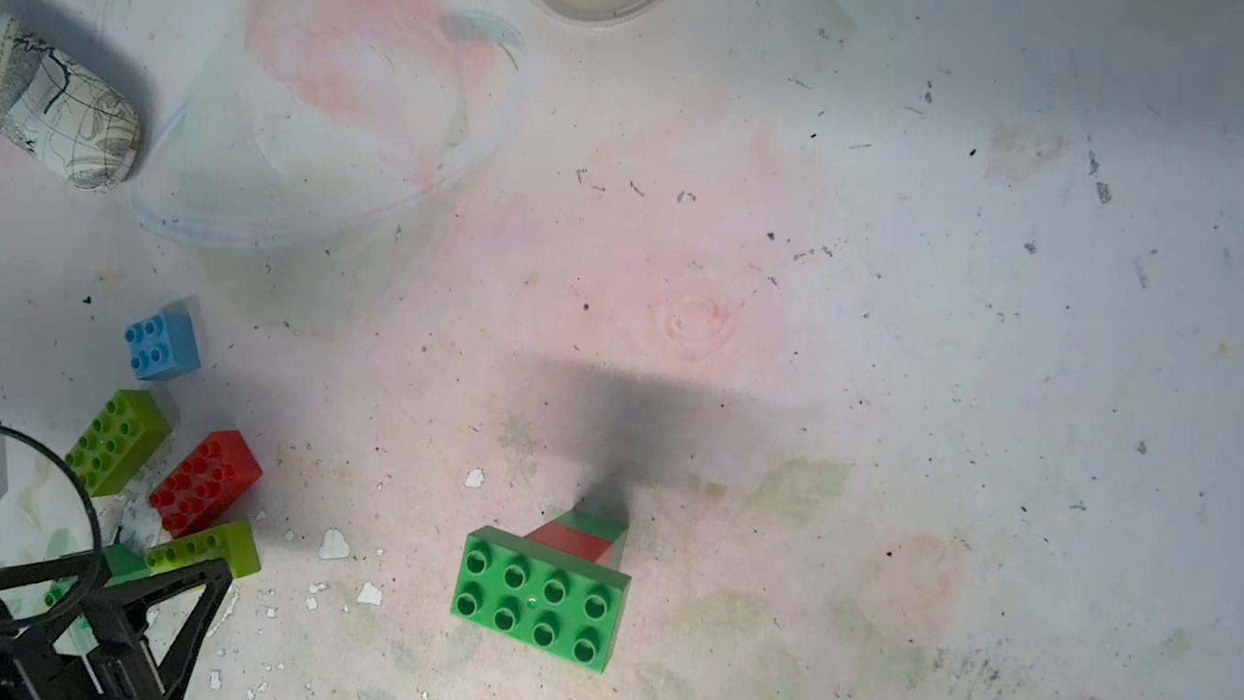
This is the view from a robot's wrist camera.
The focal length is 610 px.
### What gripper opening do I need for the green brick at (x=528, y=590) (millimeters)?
around 35 mm

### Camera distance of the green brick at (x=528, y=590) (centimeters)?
around 23.0 cm

